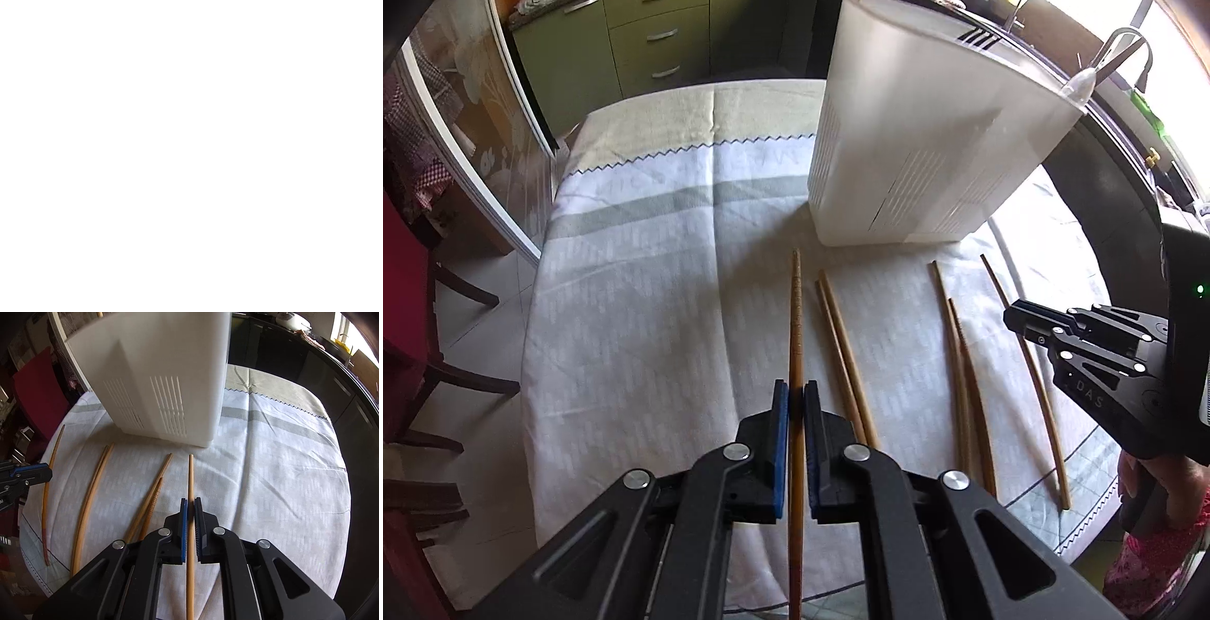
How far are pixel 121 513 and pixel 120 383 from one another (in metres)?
0.132

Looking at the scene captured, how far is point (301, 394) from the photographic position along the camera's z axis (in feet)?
0.717

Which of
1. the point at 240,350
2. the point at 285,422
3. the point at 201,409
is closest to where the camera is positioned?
the point at 201,409

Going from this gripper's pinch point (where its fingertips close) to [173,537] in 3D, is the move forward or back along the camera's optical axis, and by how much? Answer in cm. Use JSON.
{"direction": "back", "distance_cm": 4.9}

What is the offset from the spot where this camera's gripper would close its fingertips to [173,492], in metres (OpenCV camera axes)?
(-0.017, -0.011, 0.023)

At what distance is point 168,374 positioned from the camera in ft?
0.286

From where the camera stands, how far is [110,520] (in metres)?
0.142

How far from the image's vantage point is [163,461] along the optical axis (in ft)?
0.554

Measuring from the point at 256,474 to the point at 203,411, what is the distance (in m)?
0.092

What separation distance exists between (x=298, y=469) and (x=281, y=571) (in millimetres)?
149

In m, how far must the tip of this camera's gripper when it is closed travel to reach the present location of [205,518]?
0.037

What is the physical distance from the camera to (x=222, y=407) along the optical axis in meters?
0.200

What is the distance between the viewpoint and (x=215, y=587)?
0.107 meters

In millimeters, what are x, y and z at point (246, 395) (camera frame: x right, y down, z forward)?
(98, -122, 211)

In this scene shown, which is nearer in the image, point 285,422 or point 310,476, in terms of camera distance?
point 310,476

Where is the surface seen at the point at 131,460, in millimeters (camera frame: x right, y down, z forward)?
(-71, -11, 173)

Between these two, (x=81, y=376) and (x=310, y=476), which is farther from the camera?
(x=81, y=376)

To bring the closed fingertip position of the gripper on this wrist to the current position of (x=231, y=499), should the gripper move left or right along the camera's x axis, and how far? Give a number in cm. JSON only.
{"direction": "right", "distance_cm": 4.3}

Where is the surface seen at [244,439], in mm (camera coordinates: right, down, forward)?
(72, -37, 173)

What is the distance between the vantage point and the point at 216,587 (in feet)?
0.348

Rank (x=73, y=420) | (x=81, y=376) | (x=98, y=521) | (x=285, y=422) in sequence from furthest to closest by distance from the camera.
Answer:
(x=81, y=376) → (x=73, y=420) → (x=285, y=422) → (x=98, y=521)

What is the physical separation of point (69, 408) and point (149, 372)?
4.114 feet

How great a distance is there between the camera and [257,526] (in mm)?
129

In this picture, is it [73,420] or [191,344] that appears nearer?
[191,344]

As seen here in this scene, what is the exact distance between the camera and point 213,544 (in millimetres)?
74

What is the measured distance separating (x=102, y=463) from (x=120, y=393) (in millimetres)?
100

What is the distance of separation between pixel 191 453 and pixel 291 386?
0.291 m
